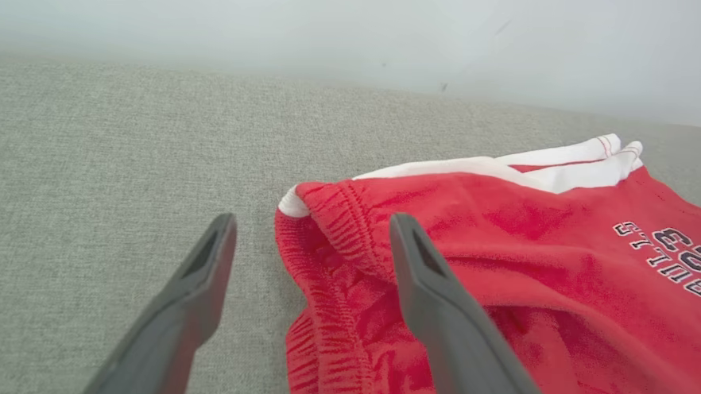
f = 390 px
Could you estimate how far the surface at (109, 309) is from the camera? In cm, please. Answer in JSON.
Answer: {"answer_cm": 14.8}
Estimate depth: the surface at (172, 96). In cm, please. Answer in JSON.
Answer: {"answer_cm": 23.6}
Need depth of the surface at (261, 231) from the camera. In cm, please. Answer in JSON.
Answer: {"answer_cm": 18.7}
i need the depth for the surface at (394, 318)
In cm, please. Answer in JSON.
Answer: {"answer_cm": 14.8}
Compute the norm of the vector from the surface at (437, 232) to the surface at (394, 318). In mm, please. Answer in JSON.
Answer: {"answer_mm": 36}
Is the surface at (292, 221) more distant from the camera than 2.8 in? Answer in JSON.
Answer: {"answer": true}
